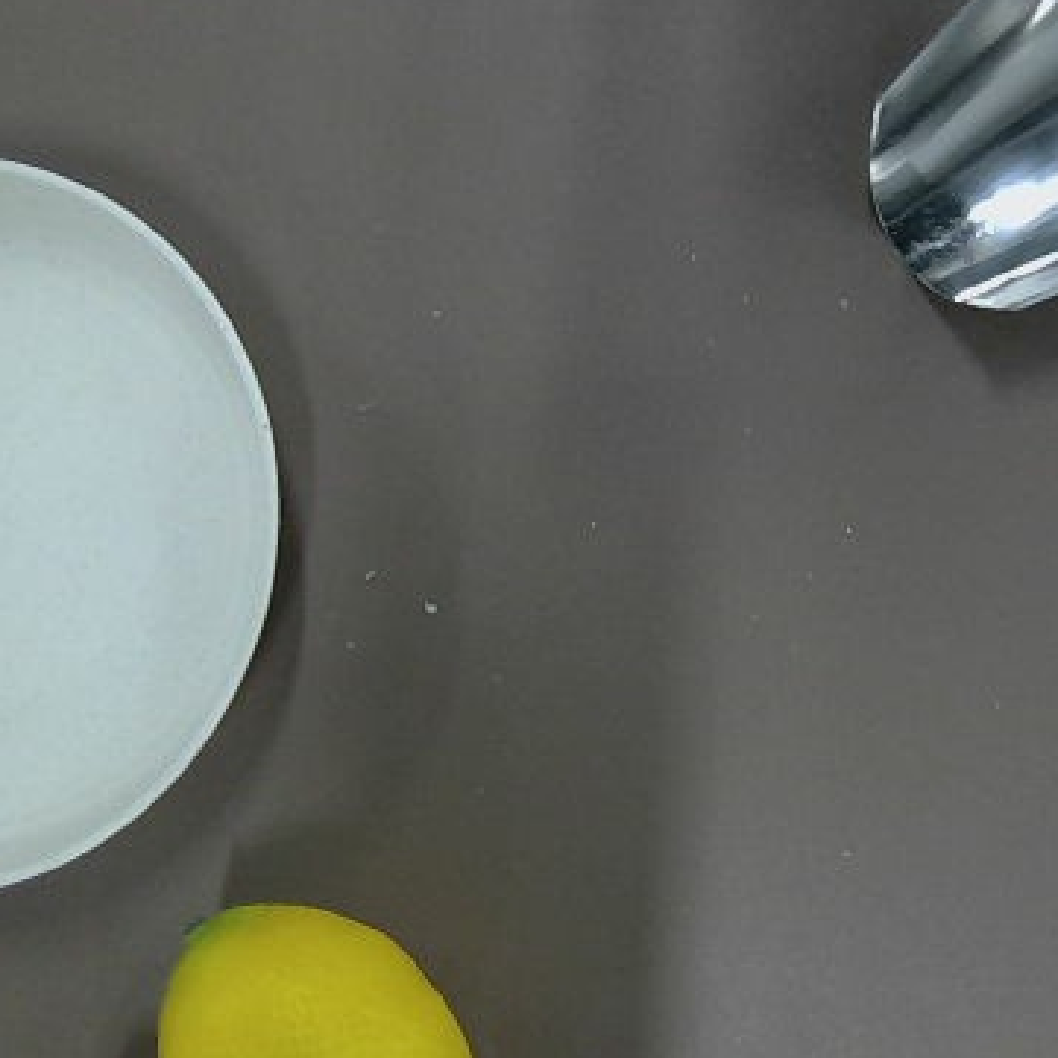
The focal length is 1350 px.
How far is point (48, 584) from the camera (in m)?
0.385
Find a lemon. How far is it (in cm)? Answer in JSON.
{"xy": [315, 1053], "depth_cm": 31.6}
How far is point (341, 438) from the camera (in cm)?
38.6
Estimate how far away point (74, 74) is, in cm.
40.2
